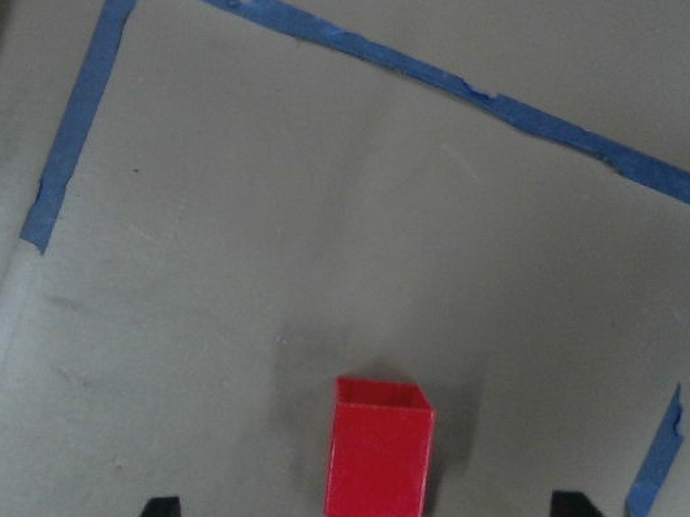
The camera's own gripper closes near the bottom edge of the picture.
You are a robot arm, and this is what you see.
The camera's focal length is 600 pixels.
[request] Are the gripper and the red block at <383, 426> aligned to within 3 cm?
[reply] yes
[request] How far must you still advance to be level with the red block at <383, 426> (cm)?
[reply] roughly 2.8 cm
